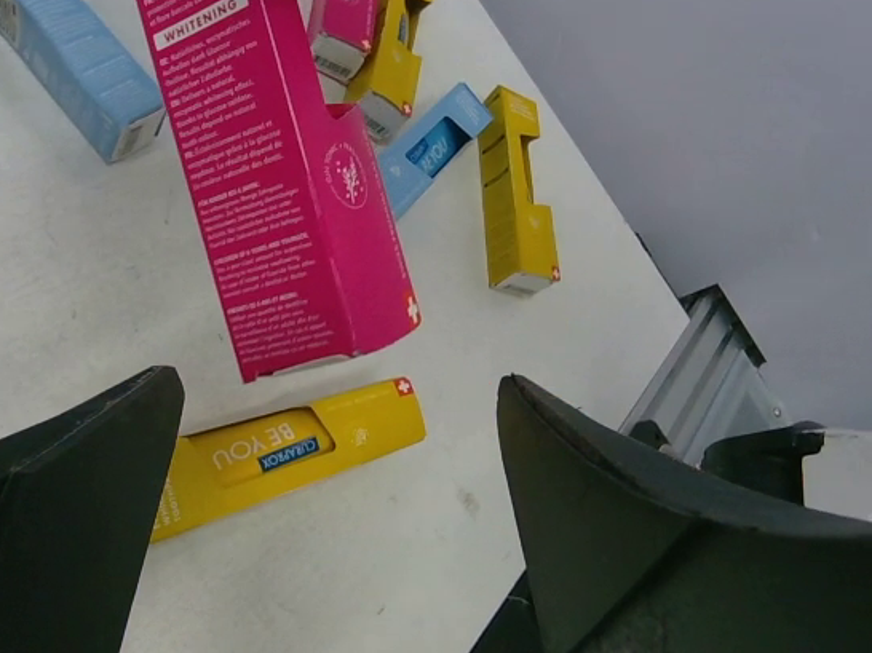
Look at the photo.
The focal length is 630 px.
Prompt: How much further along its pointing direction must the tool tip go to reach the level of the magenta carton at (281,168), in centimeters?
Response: 3.1 centimeters forward.

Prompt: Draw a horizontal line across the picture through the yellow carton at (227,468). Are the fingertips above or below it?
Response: In the picture, the fingertips are above the yellow carton at (227,468).

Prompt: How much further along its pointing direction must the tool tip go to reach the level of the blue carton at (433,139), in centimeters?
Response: 28.4 centimeters forward.

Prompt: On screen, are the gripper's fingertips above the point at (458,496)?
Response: Yes.

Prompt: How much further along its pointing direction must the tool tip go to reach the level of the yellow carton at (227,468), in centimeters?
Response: 4.3 centimeters forward.

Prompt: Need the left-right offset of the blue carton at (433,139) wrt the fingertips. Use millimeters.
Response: From here, 53 millimeters to the right.

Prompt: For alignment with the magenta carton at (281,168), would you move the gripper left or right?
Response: Going by the photo, left.

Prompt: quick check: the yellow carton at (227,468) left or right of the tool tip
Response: The answer is left.

